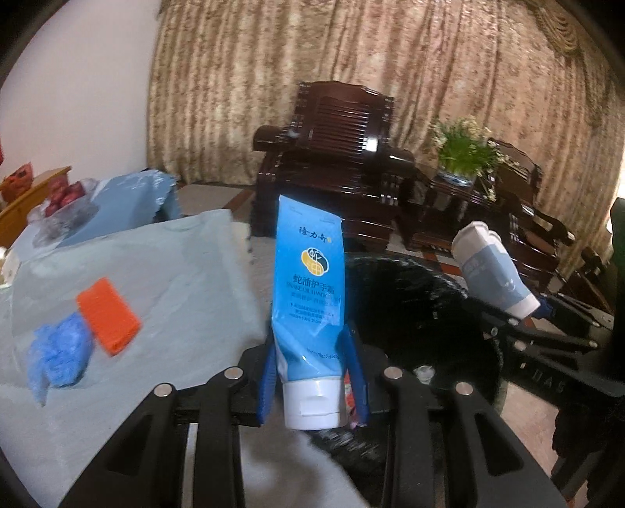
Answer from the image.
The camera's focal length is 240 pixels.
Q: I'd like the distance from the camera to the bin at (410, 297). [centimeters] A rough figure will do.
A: about 40cm
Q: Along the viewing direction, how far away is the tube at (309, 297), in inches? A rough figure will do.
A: about 5in
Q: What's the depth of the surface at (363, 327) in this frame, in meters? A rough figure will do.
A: about 0.44m
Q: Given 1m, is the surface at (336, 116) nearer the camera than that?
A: no
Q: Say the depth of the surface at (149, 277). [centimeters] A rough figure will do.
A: about 31cm
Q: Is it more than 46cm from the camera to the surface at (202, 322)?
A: no
